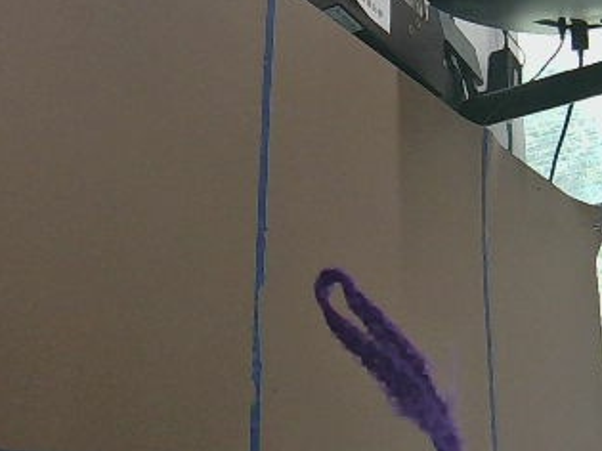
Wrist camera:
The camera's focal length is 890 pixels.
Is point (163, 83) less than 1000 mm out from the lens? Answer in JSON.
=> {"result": true}
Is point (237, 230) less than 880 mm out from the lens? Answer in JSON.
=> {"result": true}
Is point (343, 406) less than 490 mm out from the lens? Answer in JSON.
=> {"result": false}
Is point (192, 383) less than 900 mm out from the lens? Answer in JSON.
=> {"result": true}
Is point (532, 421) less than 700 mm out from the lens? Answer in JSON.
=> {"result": false}
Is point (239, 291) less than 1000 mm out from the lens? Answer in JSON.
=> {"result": true}
